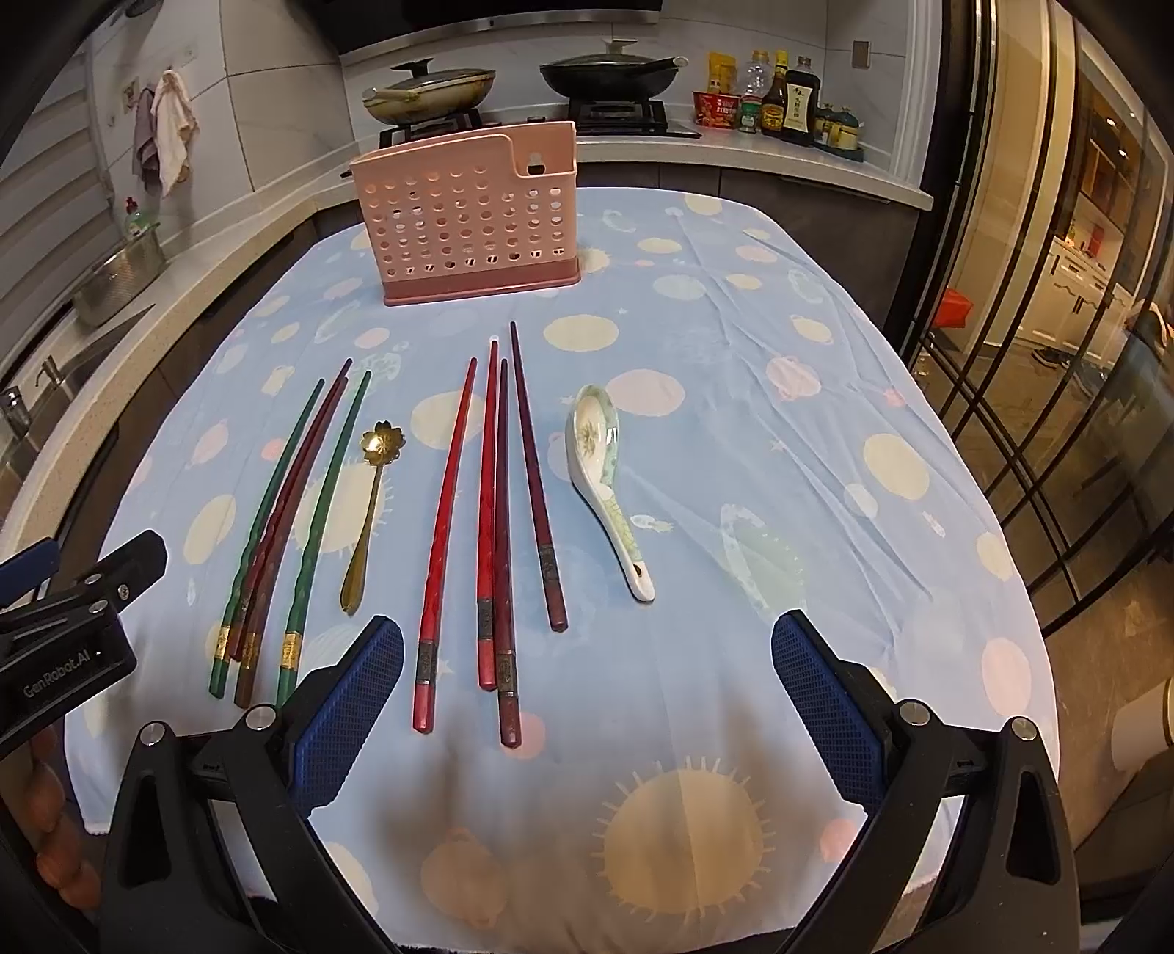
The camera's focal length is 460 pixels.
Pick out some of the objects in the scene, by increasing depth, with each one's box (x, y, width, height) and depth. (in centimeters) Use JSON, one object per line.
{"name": "red chopstick", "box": [412, 357, 65, 376], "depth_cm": 16.6}
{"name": "red chopstick", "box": [493, 359, 29, 390], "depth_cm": 17.1}
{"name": "green chopstick", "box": [276, 371, 95, 336], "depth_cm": 17.8}
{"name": "red chopstick", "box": [510, 321, 58, 311], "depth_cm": 19.3}
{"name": "red chopstick", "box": [476, 339, 22, 352], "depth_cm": 20.9}
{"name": "white ceramic spoon", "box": [565, 385, 90, 217], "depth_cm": 23.7}
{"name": "gold metal spoon", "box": [340, 421, 65, 195], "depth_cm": 24.8}
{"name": "red chopstick", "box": [227, 358, 125, 304], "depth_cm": 24.9}
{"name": "pink plastic basket", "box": [351, 122, 229, 183], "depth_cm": 30.9}

